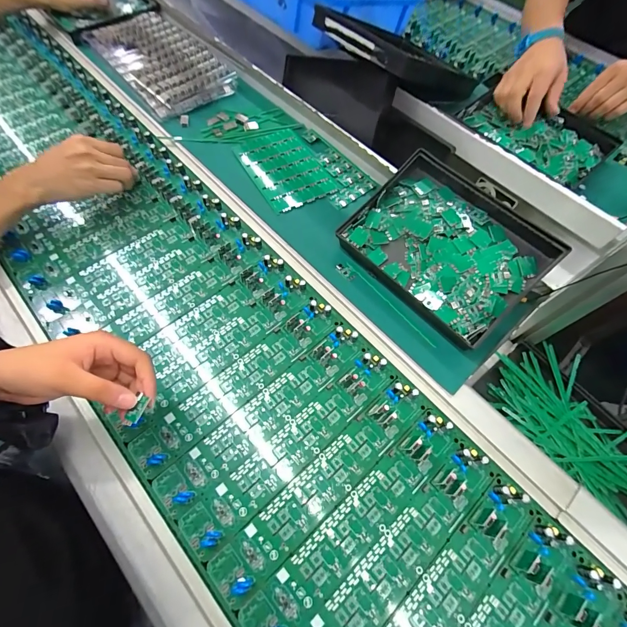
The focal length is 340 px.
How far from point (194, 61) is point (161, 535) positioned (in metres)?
0.78

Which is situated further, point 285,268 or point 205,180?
point 205,180

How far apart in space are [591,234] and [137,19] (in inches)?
37.89

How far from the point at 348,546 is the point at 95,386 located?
0.910 feet

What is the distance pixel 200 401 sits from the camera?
38.8 cm

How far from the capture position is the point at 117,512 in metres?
0.32

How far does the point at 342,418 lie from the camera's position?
390 mm

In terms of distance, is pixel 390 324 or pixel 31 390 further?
pixel 390 324

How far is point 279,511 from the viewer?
342 millimetres

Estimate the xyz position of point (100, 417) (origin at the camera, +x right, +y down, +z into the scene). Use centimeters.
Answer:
(-23.5, 11.5, 37.0)

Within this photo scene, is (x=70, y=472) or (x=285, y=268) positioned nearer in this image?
(x=70, y=472)

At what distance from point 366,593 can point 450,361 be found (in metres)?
0.26

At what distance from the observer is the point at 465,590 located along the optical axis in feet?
1.05

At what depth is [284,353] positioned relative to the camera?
1.384ft

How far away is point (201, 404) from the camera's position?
0.39 meters

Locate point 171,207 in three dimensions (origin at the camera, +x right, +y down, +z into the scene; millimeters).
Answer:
(-220, -163, 527)

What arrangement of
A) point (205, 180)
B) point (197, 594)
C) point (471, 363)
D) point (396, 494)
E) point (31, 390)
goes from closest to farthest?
point (31, 390) → point (197, 594) → point (396, 494) → point (471, 363) → point (205, 180)

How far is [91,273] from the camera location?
1.514 feet

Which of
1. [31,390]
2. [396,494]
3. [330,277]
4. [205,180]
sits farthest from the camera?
[205,180]

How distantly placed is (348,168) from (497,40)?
589mm

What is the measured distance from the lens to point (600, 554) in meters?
0.34

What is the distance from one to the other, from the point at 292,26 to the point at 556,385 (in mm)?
780

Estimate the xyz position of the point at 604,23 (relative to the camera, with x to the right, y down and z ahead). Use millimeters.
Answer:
(670, -670, 814)
